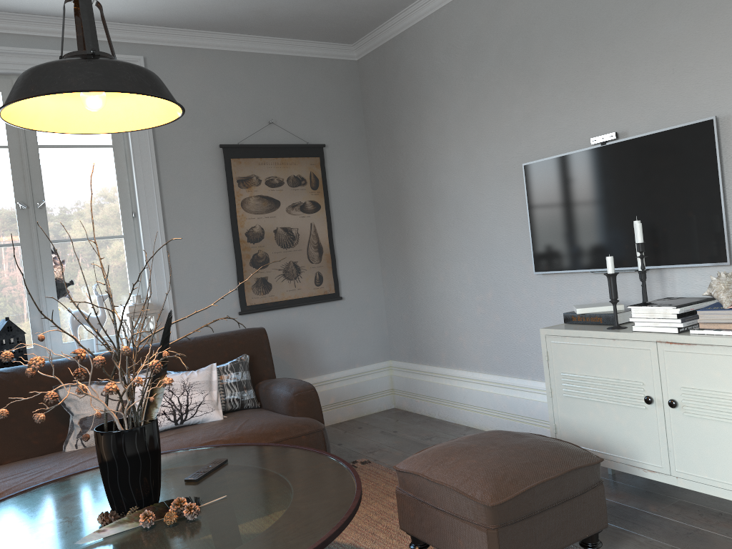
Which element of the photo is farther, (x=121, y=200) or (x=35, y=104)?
(x=121, y=200)

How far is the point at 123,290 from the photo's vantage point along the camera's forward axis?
390cm

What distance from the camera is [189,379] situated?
3149 mm

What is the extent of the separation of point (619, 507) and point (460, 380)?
5.21ft

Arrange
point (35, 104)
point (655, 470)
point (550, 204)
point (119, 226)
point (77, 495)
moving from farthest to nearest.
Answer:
point (119, 226), point (550, 204), point (655, 470), point (77, 495), point (35, 104)

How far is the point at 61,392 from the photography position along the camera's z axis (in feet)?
9.66

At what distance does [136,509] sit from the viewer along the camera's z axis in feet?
5.92

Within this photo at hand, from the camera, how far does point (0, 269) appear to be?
140 inches

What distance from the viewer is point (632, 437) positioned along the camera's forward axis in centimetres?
250

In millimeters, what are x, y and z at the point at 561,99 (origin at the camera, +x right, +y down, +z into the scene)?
(1002, -875, 3248)

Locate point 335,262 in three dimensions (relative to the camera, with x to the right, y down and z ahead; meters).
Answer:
(-0.22, -0.06, 4.60)

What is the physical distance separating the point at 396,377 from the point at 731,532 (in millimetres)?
2661

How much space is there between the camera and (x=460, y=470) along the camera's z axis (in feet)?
6.91

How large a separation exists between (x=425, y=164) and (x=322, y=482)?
2713mm

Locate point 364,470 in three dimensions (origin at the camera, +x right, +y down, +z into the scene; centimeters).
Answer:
(-1, 109, 345)

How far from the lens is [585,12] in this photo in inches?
121

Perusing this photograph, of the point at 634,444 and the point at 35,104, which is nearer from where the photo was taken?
the point at 35,104

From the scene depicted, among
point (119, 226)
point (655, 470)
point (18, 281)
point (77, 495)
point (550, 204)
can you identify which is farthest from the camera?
point (119, 226)

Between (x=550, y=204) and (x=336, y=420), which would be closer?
(x=550, y=204)

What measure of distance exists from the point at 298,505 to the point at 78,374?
710 mm

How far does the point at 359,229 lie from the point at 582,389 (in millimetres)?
2433

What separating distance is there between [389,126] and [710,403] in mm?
2960

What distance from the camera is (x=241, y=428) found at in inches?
116
